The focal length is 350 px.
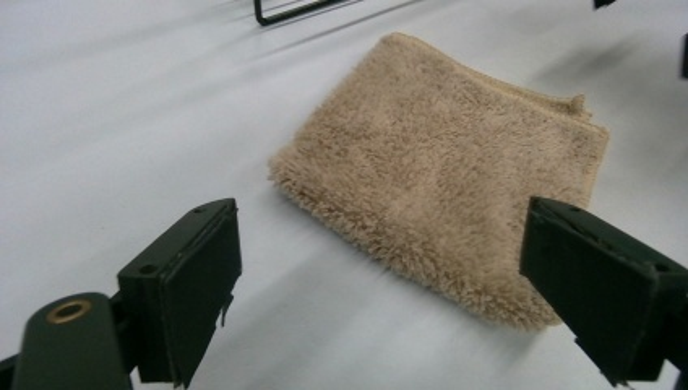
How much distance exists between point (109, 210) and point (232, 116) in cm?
7.1

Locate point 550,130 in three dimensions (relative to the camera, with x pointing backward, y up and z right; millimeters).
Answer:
(-179, 33, 105)

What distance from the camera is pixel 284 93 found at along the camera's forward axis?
0.193 m

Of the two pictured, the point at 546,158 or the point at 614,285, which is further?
the point at 546,158

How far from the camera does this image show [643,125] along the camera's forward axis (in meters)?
0.219

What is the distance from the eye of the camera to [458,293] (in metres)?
0.138

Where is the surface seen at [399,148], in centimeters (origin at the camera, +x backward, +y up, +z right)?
(-16.2, 2.1, 2.5)

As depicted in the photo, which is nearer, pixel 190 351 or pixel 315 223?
pixel 190 351

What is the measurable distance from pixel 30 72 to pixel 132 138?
7.1cm

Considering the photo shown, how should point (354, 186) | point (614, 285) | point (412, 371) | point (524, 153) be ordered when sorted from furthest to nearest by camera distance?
point (524, 153) > point (354, 186) > point (412, 371) > point (614, 285)

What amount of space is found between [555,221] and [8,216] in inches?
7.43

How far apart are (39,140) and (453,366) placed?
0.200 m

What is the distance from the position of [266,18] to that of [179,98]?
0.081m

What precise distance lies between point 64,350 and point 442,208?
128mm

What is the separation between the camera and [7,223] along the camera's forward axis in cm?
13.6

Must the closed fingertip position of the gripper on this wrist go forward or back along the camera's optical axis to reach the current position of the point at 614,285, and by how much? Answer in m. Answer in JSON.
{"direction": "back", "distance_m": 0.050}

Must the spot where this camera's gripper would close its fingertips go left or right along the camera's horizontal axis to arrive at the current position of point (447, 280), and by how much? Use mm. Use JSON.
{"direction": "right", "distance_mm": 31}

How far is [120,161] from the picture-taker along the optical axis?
0.157 m

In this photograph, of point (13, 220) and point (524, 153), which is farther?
point (524, 153)

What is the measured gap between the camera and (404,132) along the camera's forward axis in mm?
167

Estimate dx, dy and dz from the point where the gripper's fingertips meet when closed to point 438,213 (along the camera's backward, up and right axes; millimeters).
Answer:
(-34, 0, 30)

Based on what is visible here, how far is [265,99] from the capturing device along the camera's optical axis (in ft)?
0.619

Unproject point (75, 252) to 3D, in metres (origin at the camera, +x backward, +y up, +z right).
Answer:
(-0.134, -0.022, -0.103)

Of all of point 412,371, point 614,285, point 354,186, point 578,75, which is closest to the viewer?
point 614,285

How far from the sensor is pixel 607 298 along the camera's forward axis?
6.4cm

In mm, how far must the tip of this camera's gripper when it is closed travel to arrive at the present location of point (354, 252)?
39

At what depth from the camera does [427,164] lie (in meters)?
0.159
